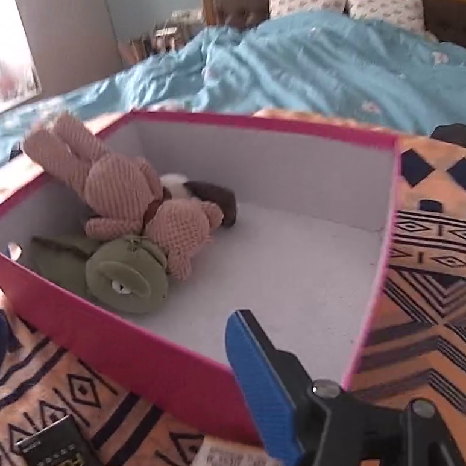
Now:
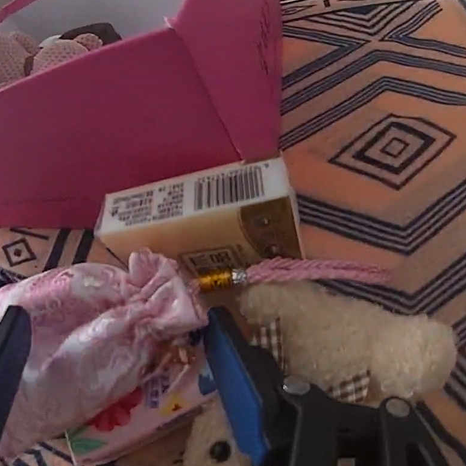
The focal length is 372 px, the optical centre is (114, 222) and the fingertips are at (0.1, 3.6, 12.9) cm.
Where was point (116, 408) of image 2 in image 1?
out of view
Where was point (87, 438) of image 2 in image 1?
out of view
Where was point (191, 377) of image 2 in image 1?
out of view
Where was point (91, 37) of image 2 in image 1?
[216, 209]
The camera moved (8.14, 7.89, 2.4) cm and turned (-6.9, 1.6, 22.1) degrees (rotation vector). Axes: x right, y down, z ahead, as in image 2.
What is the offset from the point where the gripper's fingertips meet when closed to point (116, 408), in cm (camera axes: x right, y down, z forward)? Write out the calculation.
Same point in image 1: out of view, so can't triangulate
Depth by eye ~ 12.3 cm
Right of the camera ~ 0.1 cm
Down from the camera ~ 6.8 cm
Offset = (right, down, depth) - fingertips = (0.1, 6.8, 12.3) - (0.1, 3.6, 12.9) = (0.0, 3.2, -0.6) cm
Would the fingertips close on that exact spot? no
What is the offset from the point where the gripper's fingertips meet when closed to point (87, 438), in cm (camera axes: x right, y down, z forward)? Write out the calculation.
Same point in image 1: out of view, so can't triangulate
Depth by eye ~ 12.3 cm
Right of the camera ~ -1.0 cm
Down from the camera ~ 8.2 cm
Offset = (right, down, depth) - fingertips = (-1.0, 8.2, 12.3) - (0.1, 3.6, 12.9) = (-1.1, 4.6, -0.6) cm
Would the fingertips close on that exact spot? no
